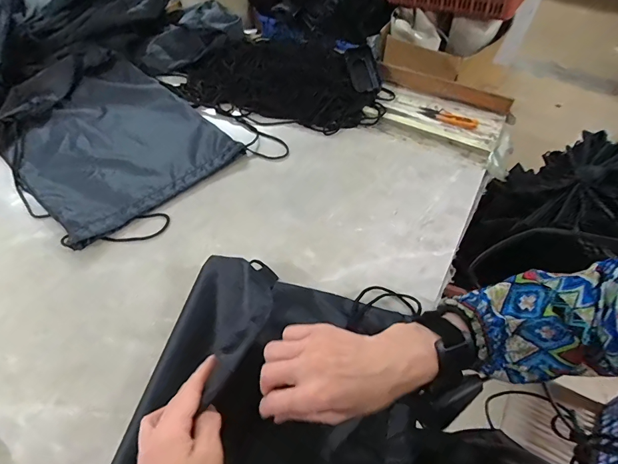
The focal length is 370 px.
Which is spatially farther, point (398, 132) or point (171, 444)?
point (398, 132)

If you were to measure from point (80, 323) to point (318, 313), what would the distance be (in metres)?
0.272

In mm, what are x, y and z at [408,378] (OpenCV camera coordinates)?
(82, 120, 307)

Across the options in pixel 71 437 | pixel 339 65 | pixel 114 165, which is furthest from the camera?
pixel 339 65

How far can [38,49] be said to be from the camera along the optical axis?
26.76 inches

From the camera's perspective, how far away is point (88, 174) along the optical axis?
569mm

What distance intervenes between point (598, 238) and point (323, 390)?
2.288ft

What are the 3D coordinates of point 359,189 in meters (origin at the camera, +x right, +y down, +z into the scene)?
(0.074, -0.064, 0.553)

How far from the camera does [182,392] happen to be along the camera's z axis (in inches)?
12.72

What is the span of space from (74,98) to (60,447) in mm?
584

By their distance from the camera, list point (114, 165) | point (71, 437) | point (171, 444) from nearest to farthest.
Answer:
point (171, 444), point (71, 437), point (114, 165)

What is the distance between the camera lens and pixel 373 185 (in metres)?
0.560

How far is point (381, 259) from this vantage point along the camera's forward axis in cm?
48.1

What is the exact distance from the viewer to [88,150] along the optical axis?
1.985 ft

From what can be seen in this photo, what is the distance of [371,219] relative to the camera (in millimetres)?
519

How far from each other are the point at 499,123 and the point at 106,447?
69.7 centimetres

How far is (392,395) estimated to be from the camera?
0.308 m

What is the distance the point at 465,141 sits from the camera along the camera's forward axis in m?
0.610

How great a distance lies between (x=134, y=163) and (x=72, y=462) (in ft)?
1.337

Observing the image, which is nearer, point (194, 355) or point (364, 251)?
point (194, 355)

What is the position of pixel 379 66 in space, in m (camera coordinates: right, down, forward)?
(0.128, -0.301, 0.679)

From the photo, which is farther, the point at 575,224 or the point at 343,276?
the point at 575,224

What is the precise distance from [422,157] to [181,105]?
0.429 meters
